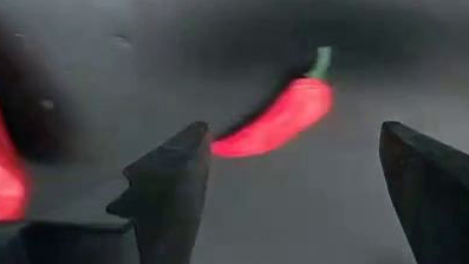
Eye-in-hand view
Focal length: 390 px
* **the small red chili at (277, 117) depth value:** 5.7 inches
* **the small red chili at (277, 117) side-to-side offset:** left: 0.3 inches
